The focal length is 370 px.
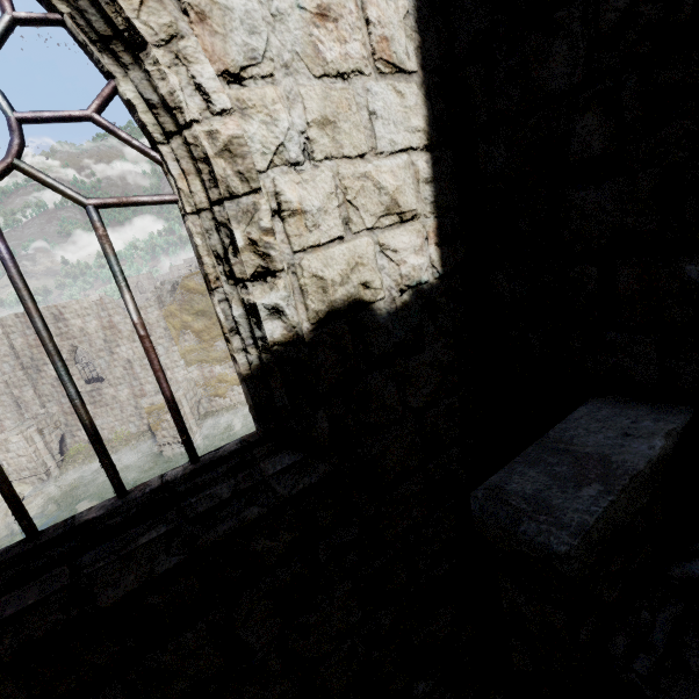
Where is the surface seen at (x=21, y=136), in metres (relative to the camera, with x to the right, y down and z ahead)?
(-1.35, -0.87, 1.56)

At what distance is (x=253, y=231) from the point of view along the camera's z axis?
185 cm

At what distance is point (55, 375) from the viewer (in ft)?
83.7

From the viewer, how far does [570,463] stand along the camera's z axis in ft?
5.64

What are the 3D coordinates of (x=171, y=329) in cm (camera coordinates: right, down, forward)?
(-1192, -137, 2508)

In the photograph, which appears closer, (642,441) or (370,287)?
(642,441)

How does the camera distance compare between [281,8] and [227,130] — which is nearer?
[227,130]

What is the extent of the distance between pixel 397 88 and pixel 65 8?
1.62 meters

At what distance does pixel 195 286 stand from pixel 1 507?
16989 mm

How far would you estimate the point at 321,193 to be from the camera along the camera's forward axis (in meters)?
2.06

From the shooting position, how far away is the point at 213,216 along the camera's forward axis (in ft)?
6.14

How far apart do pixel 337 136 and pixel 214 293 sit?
110 cm

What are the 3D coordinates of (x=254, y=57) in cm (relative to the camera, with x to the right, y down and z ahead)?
(-45, -140, 181)

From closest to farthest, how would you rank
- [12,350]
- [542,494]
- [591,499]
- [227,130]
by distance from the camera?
[591,499]
[542,494]
[227,130]
[12,350]

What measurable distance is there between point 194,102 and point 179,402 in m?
24.3

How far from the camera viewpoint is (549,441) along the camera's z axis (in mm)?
1912

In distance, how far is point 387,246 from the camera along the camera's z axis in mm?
2327

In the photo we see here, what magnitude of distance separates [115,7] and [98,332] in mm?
28305

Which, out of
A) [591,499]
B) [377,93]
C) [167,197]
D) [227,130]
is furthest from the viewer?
[377,93]

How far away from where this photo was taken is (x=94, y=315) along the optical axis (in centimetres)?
2472

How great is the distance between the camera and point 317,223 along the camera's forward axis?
206 cm

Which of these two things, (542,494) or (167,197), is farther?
(167,197)

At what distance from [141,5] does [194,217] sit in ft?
2.65
